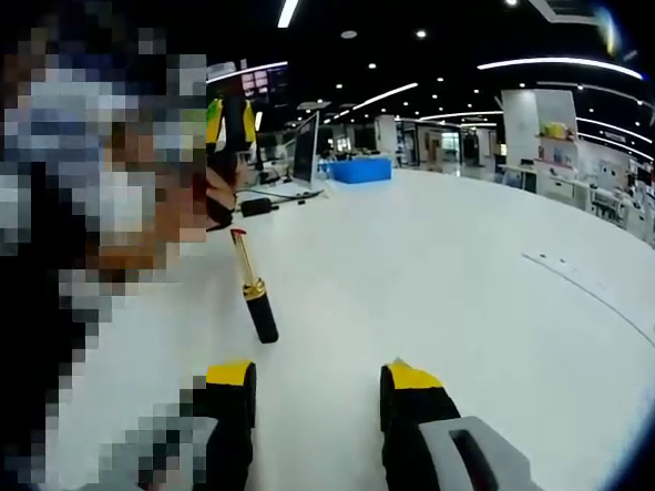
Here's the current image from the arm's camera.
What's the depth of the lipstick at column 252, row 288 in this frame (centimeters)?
14.9 centimeters
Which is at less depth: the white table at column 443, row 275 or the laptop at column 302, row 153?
the white table
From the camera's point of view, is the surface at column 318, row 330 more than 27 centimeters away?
nope
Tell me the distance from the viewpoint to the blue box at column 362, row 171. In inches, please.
34.7 inches
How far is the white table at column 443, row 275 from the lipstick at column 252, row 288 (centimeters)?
19.4 centimeters
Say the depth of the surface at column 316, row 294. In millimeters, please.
226 millimeters
